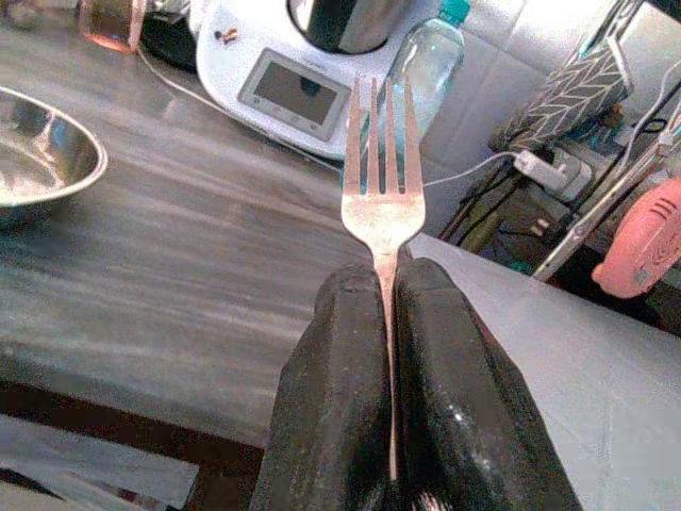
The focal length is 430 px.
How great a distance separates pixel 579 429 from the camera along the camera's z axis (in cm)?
30.1

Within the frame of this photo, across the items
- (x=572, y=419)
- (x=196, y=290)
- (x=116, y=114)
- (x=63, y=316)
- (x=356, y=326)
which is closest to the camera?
(x=356, y=326)

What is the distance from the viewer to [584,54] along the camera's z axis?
690mm

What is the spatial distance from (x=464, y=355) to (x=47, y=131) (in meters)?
0.313

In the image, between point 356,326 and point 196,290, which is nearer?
point 356,326

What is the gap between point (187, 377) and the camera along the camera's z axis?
0.199 meters

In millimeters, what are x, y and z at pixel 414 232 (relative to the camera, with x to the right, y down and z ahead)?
(19, -4, 113)

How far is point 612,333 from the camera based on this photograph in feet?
1.672

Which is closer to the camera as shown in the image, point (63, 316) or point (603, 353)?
point (63, 316)

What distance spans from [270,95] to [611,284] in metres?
0.467

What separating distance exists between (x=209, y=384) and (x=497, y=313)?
306 millimetres

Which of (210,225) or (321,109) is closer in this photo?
(210,225)

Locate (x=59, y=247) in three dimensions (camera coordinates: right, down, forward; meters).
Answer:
(-0.153, 0.000, 0.232)

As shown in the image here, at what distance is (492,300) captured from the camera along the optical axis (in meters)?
0.439

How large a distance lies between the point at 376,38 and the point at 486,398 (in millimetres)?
608

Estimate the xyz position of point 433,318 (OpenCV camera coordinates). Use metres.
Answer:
(0.015, 0.011, 0.069)

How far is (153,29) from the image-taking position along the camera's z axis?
25.63 inches

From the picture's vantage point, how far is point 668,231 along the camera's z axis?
1.566 feet

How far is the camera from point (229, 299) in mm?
256

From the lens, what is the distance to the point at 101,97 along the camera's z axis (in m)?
0.436

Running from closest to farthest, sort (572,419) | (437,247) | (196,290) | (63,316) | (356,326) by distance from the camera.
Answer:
1. (356,326)
2. (63,316)
3. (196,290)
4. (572,419)
5. (437,247)

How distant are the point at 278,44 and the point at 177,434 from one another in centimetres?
49.8

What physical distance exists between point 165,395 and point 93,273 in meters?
0.084
